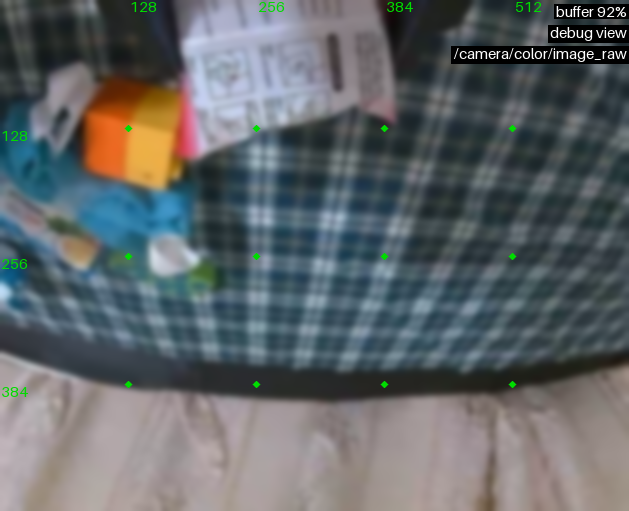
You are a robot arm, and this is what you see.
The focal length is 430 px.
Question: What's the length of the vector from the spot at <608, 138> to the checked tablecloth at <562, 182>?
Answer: About 3.8 cm.

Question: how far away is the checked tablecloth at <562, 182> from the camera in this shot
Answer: About 21.4 cm.

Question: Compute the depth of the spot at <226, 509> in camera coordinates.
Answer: About 33.7 cm.

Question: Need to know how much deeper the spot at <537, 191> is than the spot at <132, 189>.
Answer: About 4.3 cm.

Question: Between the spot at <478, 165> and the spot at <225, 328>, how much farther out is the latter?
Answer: About 11.7 cm.

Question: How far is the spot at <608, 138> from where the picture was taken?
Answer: About 18.9 cm.

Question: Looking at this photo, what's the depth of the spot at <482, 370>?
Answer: About 38.9 cm.

